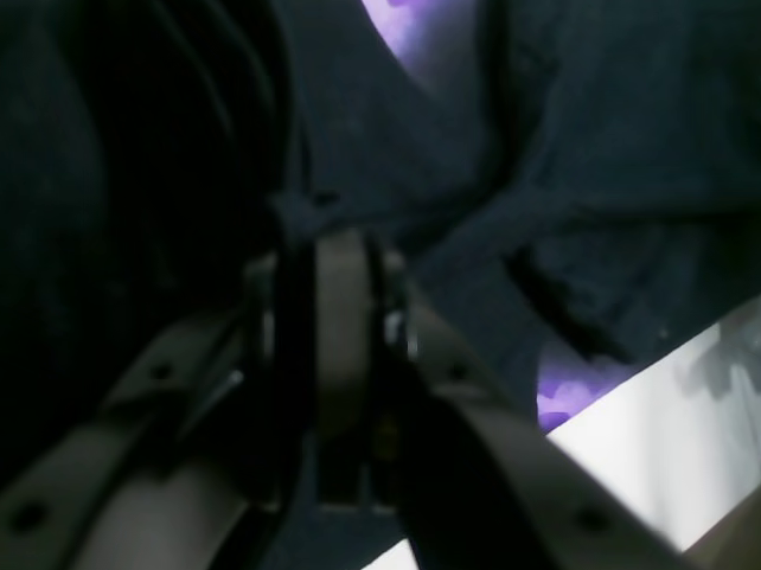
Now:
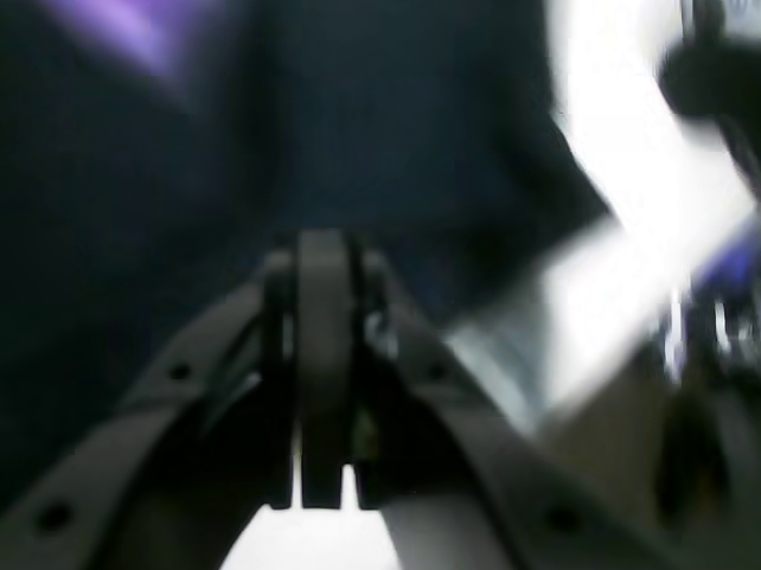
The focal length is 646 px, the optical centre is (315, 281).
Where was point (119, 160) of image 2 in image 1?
[371, 134]
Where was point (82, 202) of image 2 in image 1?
[339, 172]
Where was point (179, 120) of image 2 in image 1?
[424, 98]
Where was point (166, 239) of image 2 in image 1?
[413, 212]
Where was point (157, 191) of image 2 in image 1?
[404, 165]
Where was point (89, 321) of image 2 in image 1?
hidden
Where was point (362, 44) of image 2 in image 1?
[593, 27]
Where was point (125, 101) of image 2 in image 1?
[376, 79]
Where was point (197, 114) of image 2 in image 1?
[440, 92]
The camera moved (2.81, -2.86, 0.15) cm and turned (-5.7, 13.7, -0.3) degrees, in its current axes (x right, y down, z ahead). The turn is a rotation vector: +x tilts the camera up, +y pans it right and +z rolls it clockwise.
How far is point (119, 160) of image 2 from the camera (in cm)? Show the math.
In image 1: (371, 134)
Lens distortion: small
Without the rotation = (371, 134) rotated by (5.7, -13.7, 0.3) degrees = (216, 63)
Shift in x = 216 − 119 = 97 px
Pixels from centre = 216 − 315 = -99 px
Depth = (focal length × move right − pixels from centre × move ahead) / shift = (646 × 2.81 − (-99) × 0.15) / 97 = (1815.26 − (-14.85)) / 97 = 1830.11 / 97 = 18.9 cm
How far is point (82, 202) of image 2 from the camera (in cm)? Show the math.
In image 1: (339, 172)
Lens distortion: small
Without the rotation = (339, 172) rotated by (5.7, -13.7, 0.3) degrees = (182, 101)
Shift in y = 101 − 202 = -101 px
Pixels from centre = 101 − 281 = -180 px
Depth = (focal length × move down − pixels from centre × move ahead) / shift = (646 × (-2.86) − (-180) × 0.15) / (-101) = (-1847.56 − (-27)) / (-101) = -1820.56 / (-101) = 18.0 cm
